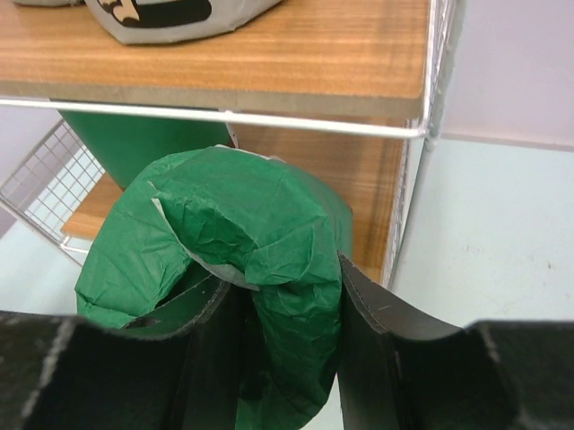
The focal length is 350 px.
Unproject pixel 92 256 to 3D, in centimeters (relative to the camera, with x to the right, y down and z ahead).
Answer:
(-7.7, 1.5, 13.6)

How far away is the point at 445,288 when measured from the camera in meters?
0.484

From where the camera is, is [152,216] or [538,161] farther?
[538,161]

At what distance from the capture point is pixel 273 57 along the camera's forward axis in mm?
132

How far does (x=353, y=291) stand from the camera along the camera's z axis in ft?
0.318

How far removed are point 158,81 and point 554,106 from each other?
66.3 cm

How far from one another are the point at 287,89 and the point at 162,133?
155 mm

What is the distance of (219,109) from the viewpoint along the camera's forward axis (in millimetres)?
136

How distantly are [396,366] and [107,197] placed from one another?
34.3 centimetres

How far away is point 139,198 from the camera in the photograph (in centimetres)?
13.2

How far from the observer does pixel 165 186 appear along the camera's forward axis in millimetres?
103

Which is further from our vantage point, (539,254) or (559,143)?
(559,143)

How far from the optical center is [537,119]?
595 mm

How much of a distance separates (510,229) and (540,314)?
5.20 inches

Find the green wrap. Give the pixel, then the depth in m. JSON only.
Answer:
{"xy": [233, 233], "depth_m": 0.096}

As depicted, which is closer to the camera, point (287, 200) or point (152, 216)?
point (287, 200)

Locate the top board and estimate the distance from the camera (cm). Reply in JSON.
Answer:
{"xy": [269, 54], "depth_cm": 13.4}

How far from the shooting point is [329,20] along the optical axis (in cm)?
14.4

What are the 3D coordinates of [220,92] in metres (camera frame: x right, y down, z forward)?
(-0.025, -0.045, 0.125)
